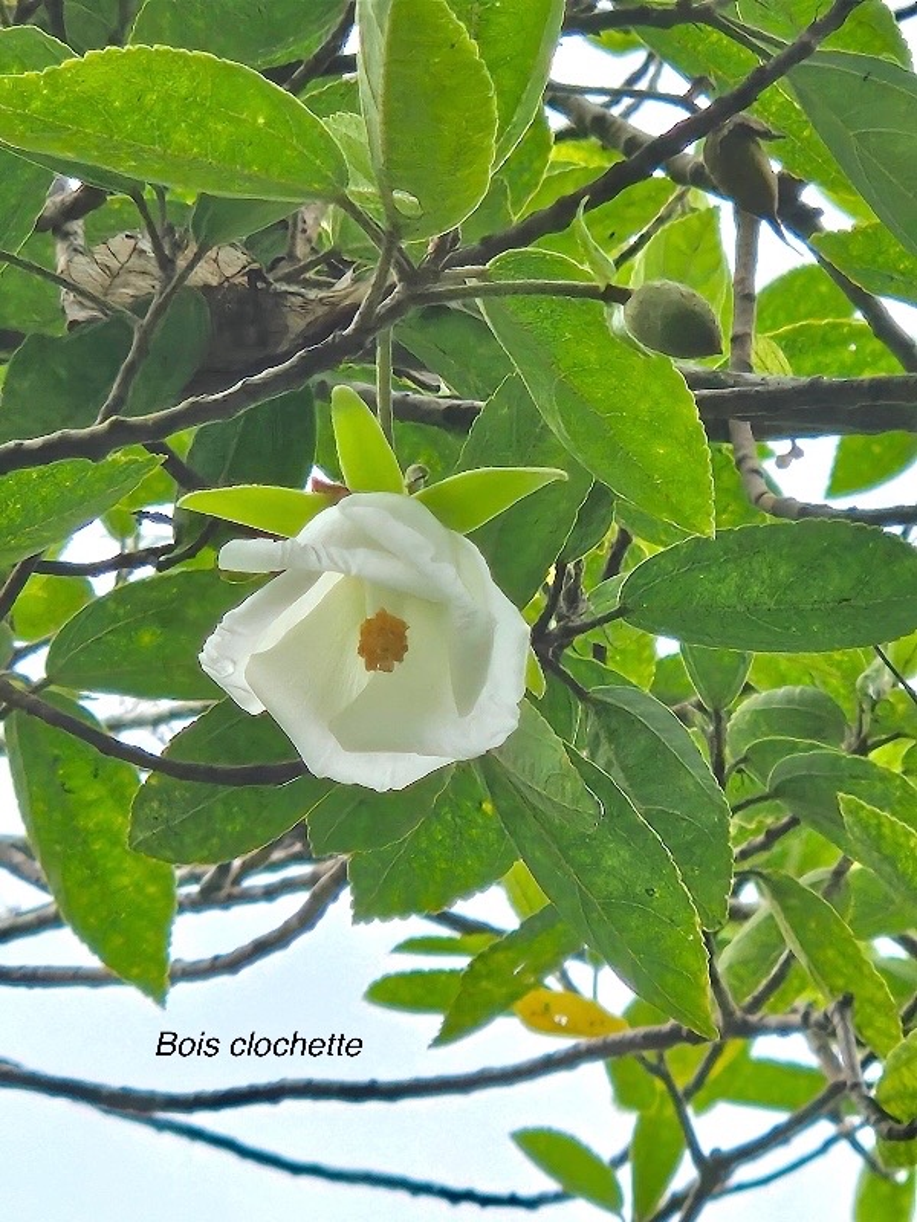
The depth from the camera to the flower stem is 12.4 in.
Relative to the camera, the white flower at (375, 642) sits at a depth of 12.1 in.
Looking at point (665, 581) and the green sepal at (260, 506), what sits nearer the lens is the green sepal at (260, 506).
